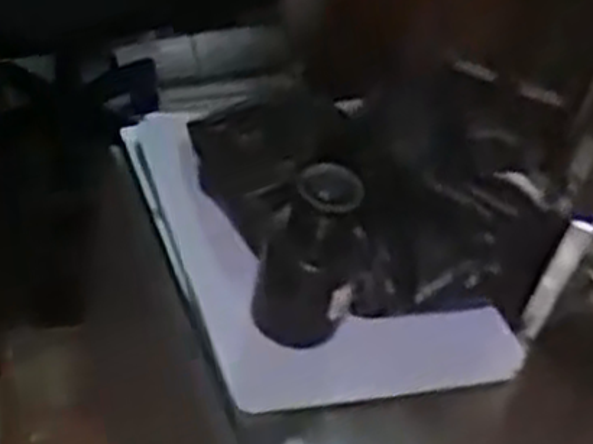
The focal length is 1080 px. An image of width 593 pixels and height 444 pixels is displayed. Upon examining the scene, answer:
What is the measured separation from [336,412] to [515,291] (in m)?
0.114

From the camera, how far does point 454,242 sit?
1.769 feet

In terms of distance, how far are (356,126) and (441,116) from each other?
0.044m

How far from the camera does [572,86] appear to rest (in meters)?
0.567

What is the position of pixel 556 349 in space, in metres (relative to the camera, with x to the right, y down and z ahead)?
(0.129, 0.065, 0.574)

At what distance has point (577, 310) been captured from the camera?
588 mm

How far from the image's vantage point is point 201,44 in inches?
77.26

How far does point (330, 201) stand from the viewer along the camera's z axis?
0.488m

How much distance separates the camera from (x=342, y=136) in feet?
1.896

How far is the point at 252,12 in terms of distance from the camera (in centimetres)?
173.9

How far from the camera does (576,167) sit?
0.605 metres

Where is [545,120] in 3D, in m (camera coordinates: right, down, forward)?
(0.125, -0.051, 0.585)

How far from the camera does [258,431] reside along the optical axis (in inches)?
19.77

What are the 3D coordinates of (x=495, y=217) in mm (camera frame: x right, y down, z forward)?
(93, -2, 538)
